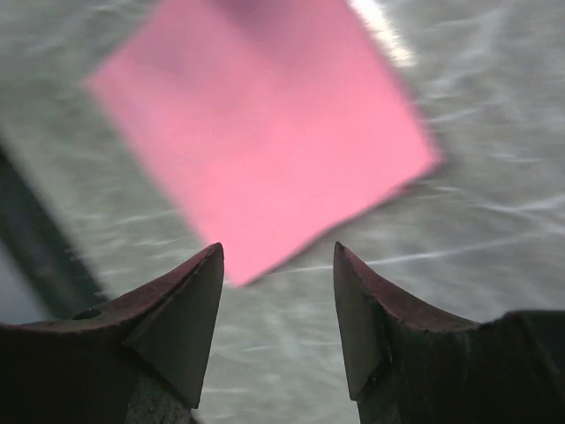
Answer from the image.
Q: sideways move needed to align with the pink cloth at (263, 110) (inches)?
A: left 0.7 inches
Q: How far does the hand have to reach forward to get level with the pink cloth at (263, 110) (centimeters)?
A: 16.4 centimeters
